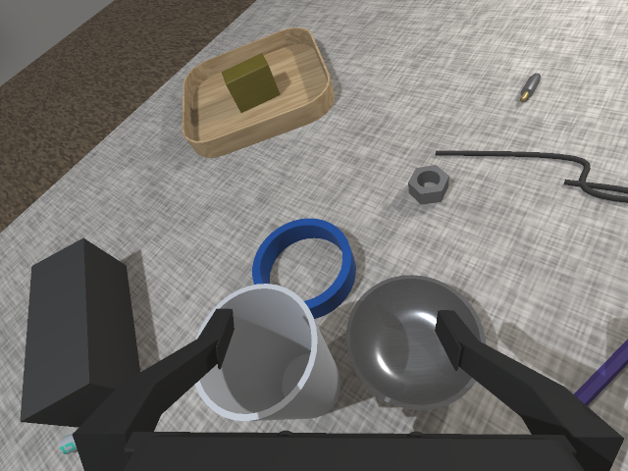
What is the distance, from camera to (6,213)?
87.29 inches

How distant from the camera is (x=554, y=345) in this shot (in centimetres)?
24.7

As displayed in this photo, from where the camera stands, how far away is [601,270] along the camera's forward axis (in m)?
0.264

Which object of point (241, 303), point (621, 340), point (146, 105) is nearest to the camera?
point (241, 303)

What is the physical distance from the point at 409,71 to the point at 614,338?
0.354 m

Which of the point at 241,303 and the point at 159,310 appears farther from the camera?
the point at 159,310

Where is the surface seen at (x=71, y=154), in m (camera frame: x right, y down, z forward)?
(-1.645, -0.548, 2.385)

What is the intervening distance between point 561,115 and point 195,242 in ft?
1.304

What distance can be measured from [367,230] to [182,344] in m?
0.203

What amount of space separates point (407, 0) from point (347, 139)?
0.957 feet

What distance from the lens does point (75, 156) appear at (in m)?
2.358

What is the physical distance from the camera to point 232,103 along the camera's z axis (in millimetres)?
506

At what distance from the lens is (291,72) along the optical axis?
1.664 ft

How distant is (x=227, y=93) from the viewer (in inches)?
20.57

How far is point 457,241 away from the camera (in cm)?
30.7

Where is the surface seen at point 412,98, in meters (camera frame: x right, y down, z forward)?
(0.117, -0.162, 0.416)

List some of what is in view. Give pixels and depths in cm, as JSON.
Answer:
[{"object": "block", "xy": [77, 336], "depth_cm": 28.5}, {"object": "nut", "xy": [428, 177], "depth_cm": 34.1}, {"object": "pencil", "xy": [603, 375], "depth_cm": 22.4}, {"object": "cup", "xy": [271, 360], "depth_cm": 26.3}, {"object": "bowl", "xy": [408, 342], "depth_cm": 27.0}, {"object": "plug", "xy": [530, 86], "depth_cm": 36.2}]

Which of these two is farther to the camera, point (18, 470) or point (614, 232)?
point (18, 470)
